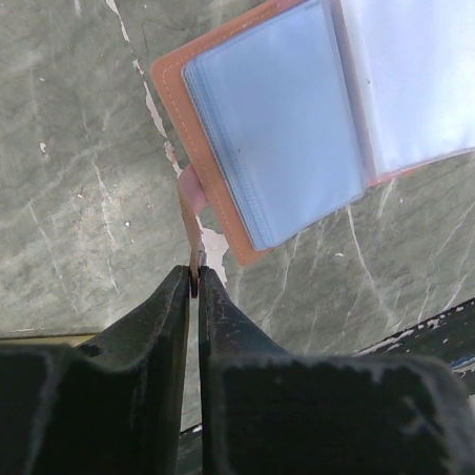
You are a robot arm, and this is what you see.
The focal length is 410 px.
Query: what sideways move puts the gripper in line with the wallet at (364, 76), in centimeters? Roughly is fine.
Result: Around 6 cm right.
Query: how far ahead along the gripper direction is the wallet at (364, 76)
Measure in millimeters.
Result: Still 85 mm.
